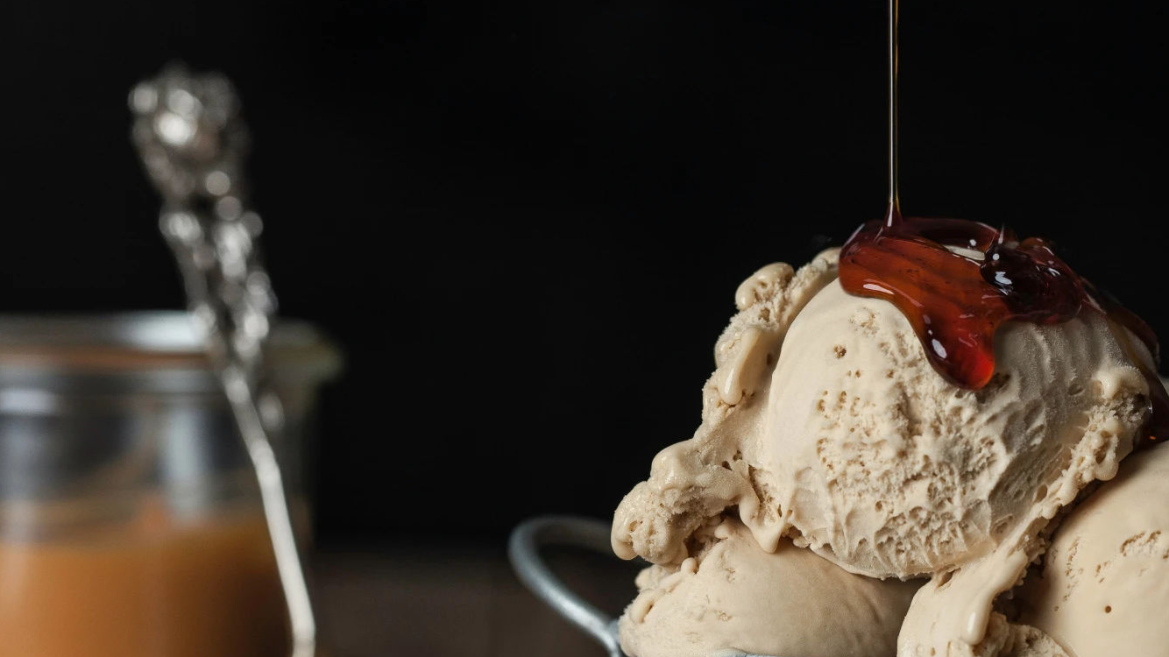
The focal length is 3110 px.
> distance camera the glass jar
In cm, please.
46.6 centimeters.
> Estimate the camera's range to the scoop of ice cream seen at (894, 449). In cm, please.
36.2 centimeters.
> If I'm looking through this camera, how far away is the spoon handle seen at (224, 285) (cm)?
51.4 centimeters.
